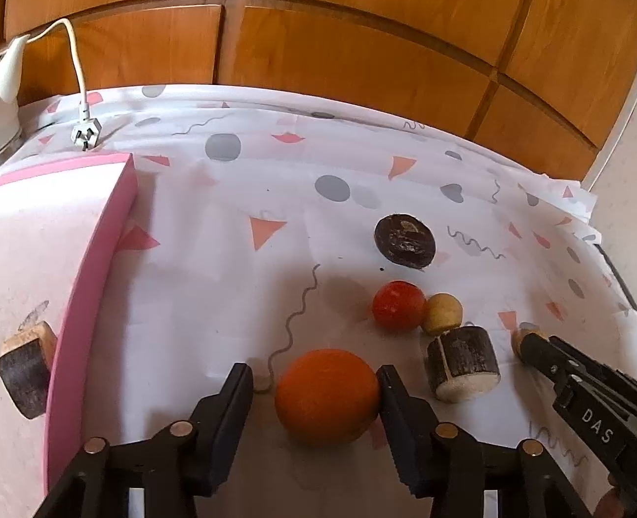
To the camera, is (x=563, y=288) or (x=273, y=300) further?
(x=563, y=288)

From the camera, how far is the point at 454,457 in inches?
2.33

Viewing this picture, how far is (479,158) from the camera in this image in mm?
410

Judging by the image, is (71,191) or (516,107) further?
(516,107)

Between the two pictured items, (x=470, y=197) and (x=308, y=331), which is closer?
(x=308, y=331)

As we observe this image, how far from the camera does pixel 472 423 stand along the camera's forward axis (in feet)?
0.410

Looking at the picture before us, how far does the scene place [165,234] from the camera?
16.5 cm

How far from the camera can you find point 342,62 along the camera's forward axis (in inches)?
13.23

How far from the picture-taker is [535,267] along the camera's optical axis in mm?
260

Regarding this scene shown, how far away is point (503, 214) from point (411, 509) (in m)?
0.326

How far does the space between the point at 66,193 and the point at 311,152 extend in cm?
20.2

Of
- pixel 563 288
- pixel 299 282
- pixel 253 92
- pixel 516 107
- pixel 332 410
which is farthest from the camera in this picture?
pixel 516 107

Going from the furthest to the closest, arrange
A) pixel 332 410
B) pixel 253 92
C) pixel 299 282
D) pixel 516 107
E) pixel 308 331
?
pixel 516 107 → pixel 253 92 → pixel 299 282 → pixel 308 331 → pixel 332 410

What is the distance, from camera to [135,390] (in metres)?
0.098

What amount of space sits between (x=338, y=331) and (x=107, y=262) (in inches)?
4.95

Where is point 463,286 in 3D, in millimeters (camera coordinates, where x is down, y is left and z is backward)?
(18, -108, -206)

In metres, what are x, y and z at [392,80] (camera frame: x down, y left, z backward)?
(-0.248, -0.102, -0.358)

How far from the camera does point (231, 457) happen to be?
76mm

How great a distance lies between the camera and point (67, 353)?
7.7cm

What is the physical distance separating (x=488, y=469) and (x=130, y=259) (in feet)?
0.595

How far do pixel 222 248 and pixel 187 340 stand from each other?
6.3cm

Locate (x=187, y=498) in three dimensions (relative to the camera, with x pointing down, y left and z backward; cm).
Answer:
(5.4, 3.0, -4.8)

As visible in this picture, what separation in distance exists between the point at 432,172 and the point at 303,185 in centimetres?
13.7
